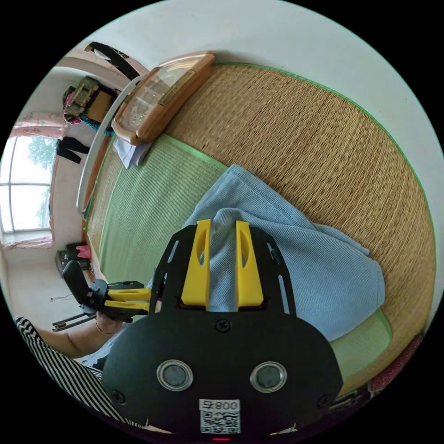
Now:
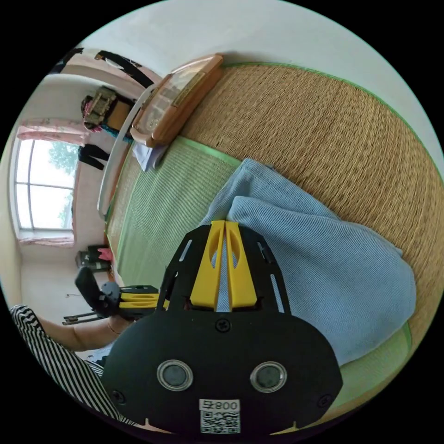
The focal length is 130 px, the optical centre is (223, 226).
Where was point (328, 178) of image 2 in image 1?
[304, 186]
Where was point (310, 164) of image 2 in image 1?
[289, 172]
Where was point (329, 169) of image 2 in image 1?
[306, 177]
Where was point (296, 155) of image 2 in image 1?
[277, 163]
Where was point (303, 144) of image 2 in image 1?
[284, 154]
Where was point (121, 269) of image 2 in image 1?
[105, 268]
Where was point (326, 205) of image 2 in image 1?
[301, 209]
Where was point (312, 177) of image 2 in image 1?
[290, 185]
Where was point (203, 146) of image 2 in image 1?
[188, 147]
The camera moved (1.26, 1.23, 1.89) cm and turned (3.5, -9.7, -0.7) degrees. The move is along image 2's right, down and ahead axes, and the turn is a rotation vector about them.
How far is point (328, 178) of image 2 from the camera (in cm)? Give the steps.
In image 1: (304, 186)
Lens distortion: too large to triangulate
Depth ≈ 12.3 cm
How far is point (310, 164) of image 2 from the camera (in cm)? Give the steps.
In image 1: (289, 172)
Lens distortion: too large to triangulate
Depth ≈ 13.4 cm
